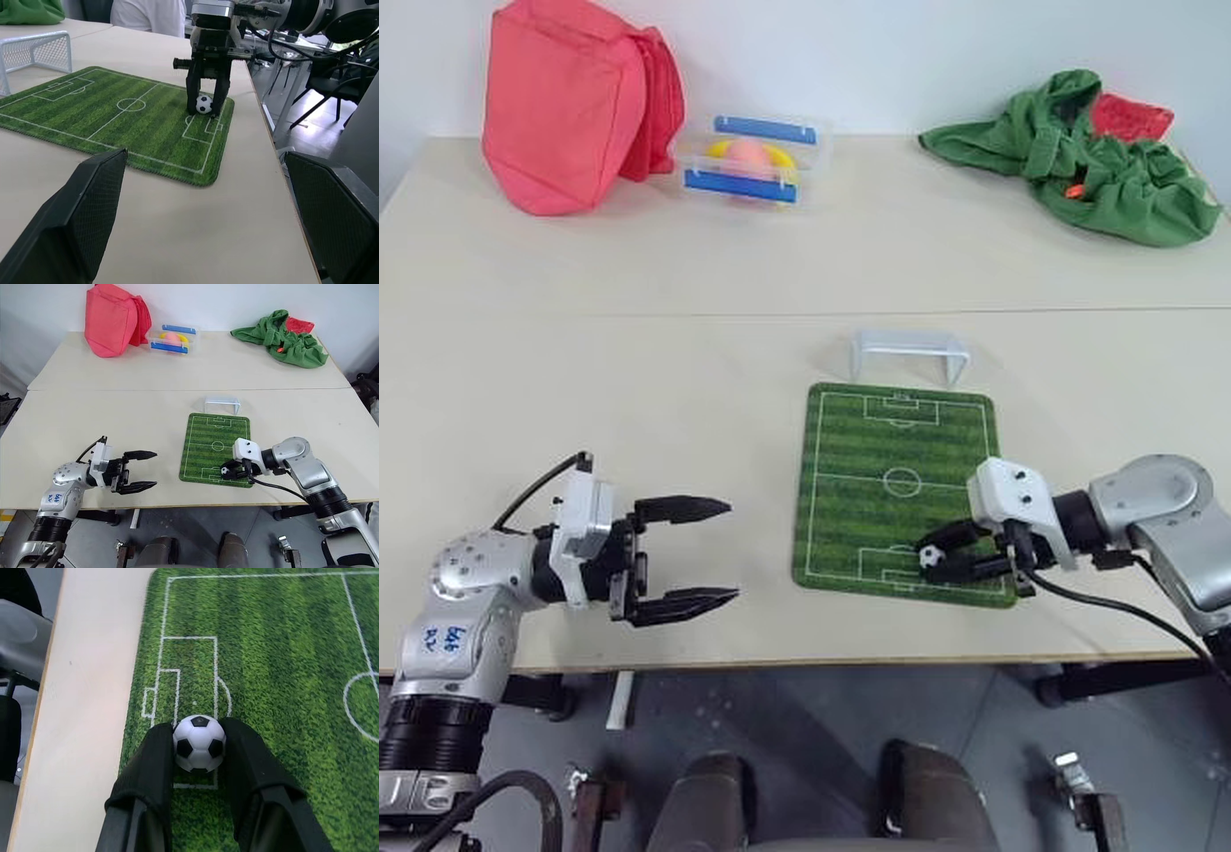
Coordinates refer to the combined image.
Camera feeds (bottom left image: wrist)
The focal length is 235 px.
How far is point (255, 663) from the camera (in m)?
0.111
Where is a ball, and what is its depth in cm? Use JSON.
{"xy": [199, 743], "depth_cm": 8.1}
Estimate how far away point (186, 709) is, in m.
0.105
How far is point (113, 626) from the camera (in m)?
0.129
